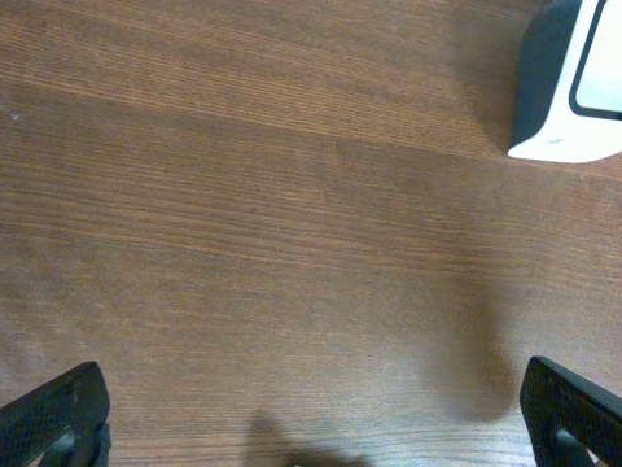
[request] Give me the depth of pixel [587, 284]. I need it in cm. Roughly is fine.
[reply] 38 cm
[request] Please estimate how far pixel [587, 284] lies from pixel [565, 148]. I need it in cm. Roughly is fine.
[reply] 14 cm
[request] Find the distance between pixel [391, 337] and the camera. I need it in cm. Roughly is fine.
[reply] 35 cm
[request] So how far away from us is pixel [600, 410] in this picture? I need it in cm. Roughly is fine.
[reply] 7 cm
